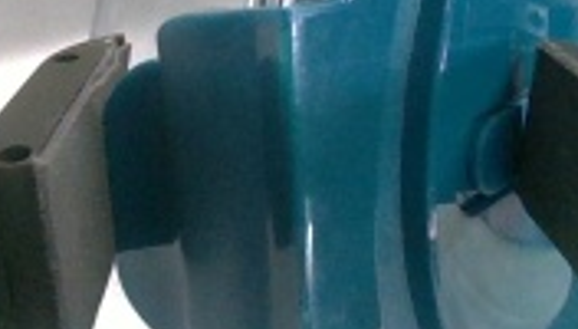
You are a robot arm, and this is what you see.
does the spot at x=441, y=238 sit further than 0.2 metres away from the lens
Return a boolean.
False
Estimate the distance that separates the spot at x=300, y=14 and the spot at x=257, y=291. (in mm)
31 millimetres
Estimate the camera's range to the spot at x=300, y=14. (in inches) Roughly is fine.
3 inches
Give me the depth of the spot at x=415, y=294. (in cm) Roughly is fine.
10 centimetres
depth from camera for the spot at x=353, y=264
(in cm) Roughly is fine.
9 centimetres
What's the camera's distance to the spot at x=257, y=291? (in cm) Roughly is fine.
8 centimetres
